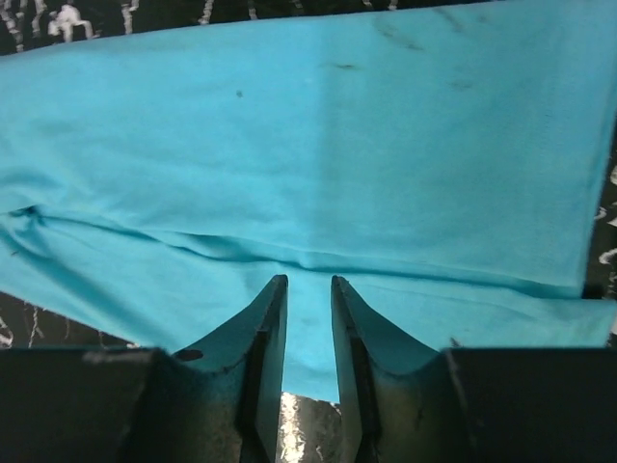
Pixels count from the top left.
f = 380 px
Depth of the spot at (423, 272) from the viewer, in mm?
201 millimetres

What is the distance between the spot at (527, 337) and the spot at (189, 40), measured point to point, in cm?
24 centimetres

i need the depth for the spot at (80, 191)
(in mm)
253 millimetres

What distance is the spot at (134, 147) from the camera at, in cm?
23 centimetres

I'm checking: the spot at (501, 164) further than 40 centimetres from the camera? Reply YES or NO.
NO

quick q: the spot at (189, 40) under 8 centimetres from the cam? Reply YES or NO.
NO

